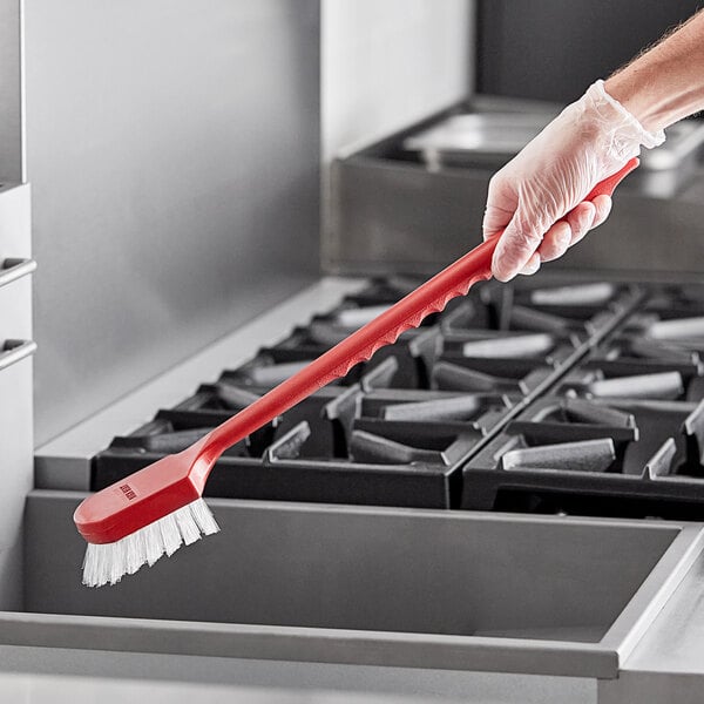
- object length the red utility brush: 0.47 m
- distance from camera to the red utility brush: 1.72 m
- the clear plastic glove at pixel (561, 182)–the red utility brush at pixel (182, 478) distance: 0.35 m
